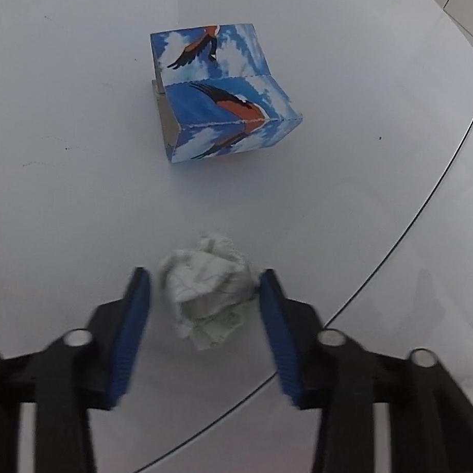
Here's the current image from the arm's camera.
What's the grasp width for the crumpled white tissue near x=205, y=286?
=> Maybe 3.5 cm.
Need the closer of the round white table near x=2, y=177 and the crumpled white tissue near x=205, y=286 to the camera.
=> The crumpled white tissue is in front.
